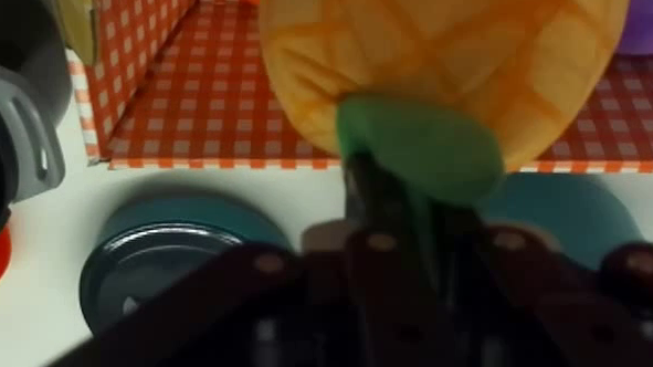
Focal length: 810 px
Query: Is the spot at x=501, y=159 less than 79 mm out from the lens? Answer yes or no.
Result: No.
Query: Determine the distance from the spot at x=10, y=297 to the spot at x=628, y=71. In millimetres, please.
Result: 338
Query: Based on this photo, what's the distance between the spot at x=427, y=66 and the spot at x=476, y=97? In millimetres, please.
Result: 11
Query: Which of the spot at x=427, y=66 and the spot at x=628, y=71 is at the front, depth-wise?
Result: spot at x=427, y=66
